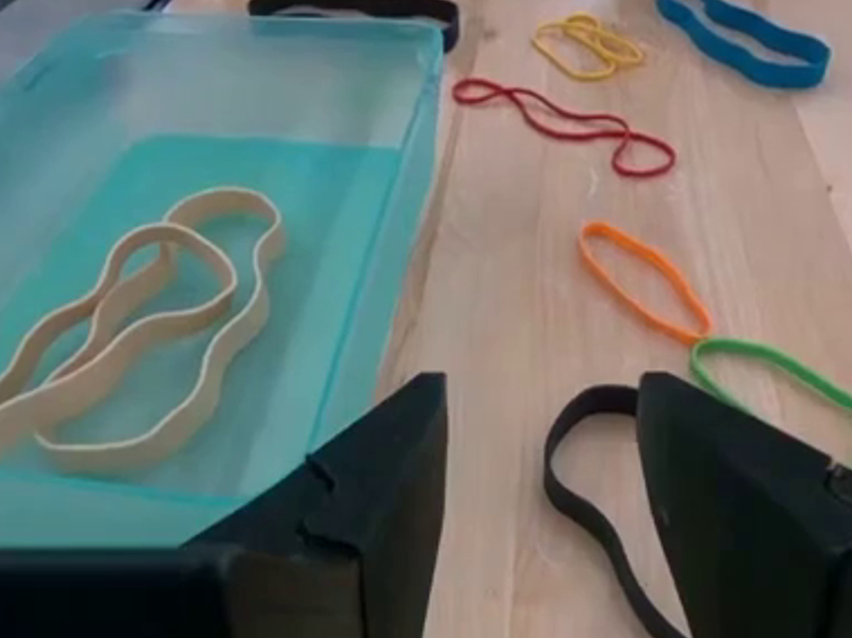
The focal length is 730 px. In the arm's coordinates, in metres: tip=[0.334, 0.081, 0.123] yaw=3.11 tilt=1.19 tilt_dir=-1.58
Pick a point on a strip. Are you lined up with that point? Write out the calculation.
Strip: pixel (3, 414)
Spot straight below the gripper: below the image
Error right in the image: about -0.172 m
Error up in the image: about 0.079 m
Image right, in the arm's axes = (cos(yaw), sin(yaw)) = (cos(3.11), sin(3.11)) = (-1.000, 0.032)
Image up, in the arm's axes = (-sin(yaw), cos(yaw)) = (-0.032, -1.000)
Move = error right * image right + error up * image up = -0.172 * (-1.000, 0.032) + 0.079 * (-0.032, -1.000) = (0.169, -0.085) m
New position = tip + move = (0.334, 0.081) + (0.169, -0.085) = (0.503, -0.004) m
Distance to move = sqrt(0.169^2 + (-0.085)^2) = 0.189 m
Lined up (within 0.02 m)? 0.189 >= 0.02, so no
